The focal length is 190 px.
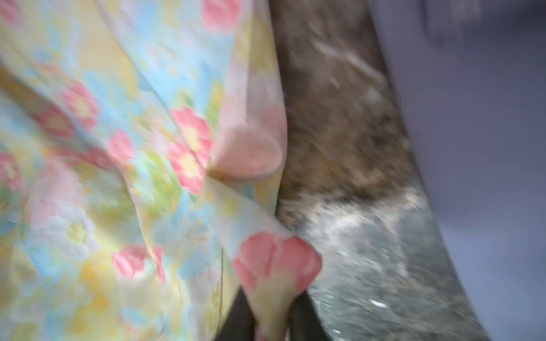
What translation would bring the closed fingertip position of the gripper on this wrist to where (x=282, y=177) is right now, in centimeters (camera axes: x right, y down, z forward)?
(0.7, -4.6, 3.1)

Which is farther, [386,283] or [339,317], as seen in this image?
[339,317]

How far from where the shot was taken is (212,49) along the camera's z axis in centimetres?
10.0

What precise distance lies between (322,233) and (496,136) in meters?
0.09

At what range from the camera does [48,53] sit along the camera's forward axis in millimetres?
139

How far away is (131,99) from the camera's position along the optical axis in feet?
0.44

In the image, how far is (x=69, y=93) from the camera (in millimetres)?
148

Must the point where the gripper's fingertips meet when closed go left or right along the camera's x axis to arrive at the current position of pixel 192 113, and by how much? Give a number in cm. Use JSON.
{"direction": "left", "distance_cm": 4.9}

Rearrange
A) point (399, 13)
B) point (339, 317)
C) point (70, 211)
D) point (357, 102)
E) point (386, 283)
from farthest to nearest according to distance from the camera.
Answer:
point (70, 211) > point (339, 317) > point (386, 283) > point (357, 102) > point (399, 13)

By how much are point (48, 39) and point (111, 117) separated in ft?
0.20

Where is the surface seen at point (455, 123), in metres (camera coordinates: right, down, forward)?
(0.075, -0.017, 0.078)

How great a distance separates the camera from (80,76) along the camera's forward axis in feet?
0.46

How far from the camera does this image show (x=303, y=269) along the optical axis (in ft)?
0.22

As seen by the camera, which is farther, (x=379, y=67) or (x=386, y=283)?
(x=386, y=283)

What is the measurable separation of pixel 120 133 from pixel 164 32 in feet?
0.28

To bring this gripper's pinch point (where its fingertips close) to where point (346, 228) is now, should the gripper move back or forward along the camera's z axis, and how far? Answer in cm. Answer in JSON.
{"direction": "forward", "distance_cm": 2.4}

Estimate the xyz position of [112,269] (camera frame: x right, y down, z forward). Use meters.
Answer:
(-0.149, 0.087, 0.179)

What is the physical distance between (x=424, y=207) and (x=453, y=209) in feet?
0.04

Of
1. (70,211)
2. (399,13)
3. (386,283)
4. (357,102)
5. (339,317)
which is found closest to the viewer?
(399,13)

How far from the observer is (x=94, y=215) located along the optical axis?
0.563 feet

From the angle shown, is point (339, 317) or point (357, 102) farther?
point (339, 317)

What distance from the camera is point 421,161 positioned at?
0.09 m

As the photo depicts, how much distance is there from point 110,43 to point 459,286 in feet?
0.81

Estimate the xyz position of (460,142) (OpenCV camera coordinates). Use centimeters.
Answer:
(7.9, -1.1, 8.0)

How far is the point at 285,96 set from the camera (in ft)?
0.35

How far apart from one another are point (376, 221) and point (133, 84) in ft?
0.57

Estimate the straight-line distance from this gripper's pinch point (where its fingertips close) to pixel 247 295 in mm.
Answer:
33
